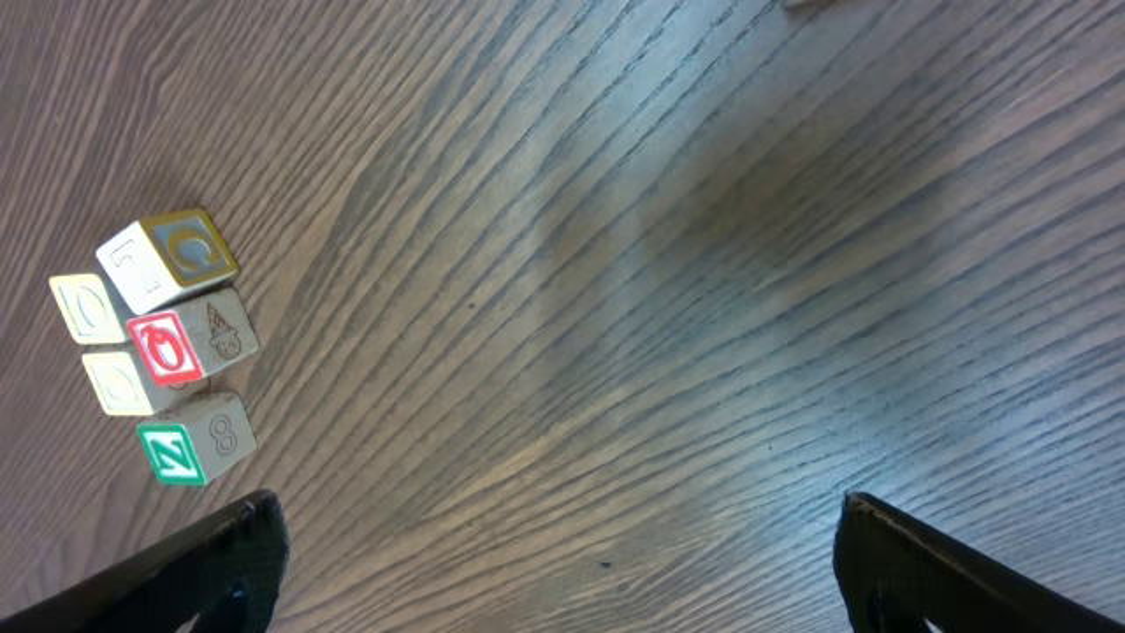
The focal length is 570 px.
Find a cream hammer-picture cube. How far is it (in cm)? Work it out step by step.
Position in the image: (166, 257)
Endpoints: (147, 218), (182, 296)
Size in the image = sqrt((182 - 147)^2 + (296 - 218)^2) = 85 px
Physical size: about 3.2 cm
Depth = focal length * physical size / size in the image = 570 * 3.2 / 85 = 21.5 cm
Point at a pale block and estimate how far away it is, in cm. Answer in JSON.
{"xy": [197, 436], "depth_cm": 24.9}
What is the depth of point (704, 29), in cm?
16.1
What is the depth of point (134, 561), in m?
0.067
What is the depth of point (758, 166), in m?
0.169
